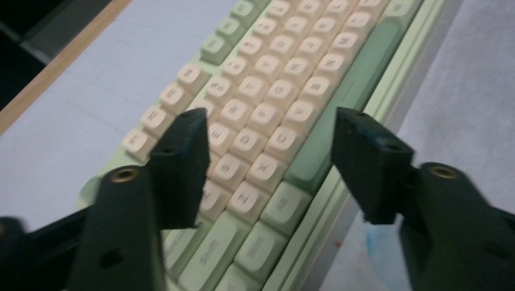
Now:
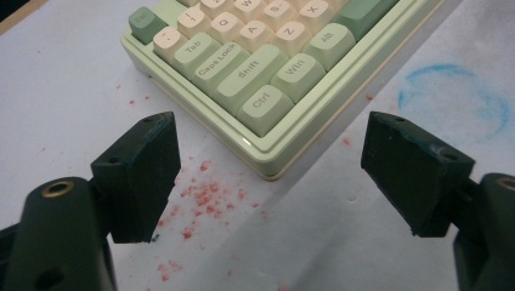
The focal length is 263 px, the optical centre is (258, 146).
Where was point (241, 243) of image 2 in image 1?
out of view
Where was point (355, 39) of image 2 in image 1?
[310, 195]
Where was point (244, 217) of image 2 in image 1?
out of view
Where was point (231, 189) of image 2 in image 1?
out of view
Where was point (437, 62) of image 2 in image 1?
hidden
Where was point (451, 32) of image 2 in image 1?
hidden
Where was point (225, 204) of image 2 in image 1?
out of view
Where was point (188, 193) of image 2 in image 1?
out of view
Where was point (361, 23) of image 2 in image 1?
[313, 181]
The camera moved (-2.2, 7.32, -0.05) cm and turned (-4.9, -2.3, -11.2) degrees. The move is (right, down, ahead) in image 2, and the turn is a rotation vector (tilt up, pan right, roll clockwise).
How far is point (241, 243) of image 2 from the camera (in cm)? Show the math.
Same point in image 1: out of view, so can't triangulate
Estimated depth ≈ 12.1 cm
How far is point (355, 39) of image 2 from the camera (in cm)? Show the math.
Same point in image 1: (310, 195)
Lens distortion: small
Without the rotation = (310, 195) rotated by (4.9, 2.3, 11.2) degrees = (312, 183)
Parallax in y = 183 - 39 = 144 px
Pixels from centre = 183 - 146 = 37 px
Depth = (focal length × move down - pixels from centre × move ahead) / parallax = (263 × 7.32 - 37 × (-0.05)) / 144 = (1925.16 - (-1.85)) / 144 = 1927.01 / 144 = 13.4 cm
